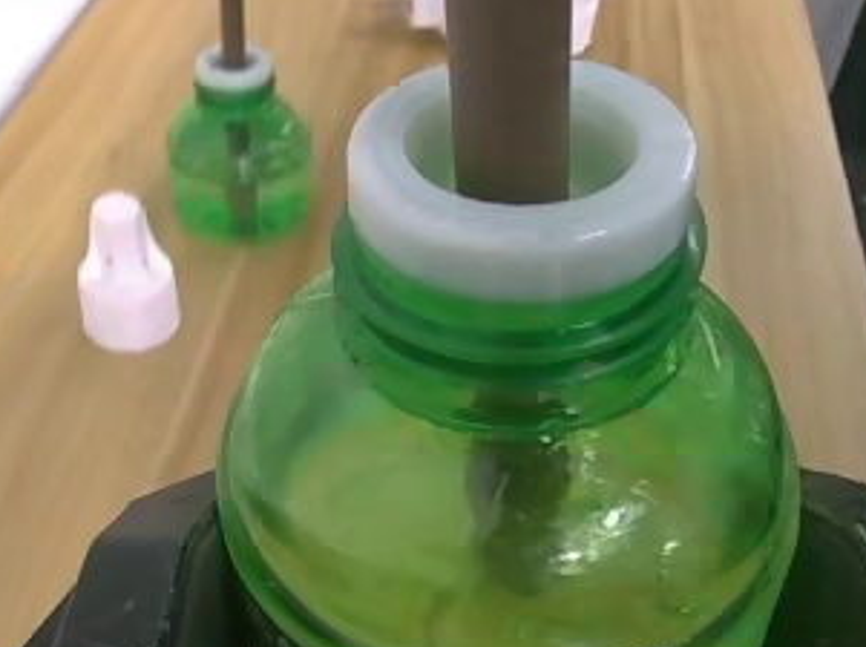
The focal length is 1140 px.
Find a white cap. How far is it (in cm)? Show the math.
Location: (128, 274)
Opposite edges: (129, 194), (129, 352)
Span in pixels = 352 - 194 = 158 px
Actual span ~ 4.4 cm
Distance = focal length * actual span / span in pixels = 1140 * 4.4 / 158 = 31.7 cm
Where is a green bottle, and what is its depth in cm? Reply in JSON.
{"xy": [502, 553], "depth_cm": 7.1}
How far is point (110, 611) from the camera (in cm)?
7.2
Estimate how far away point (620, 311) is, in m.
0.07
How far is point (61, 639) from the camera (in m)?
0.07
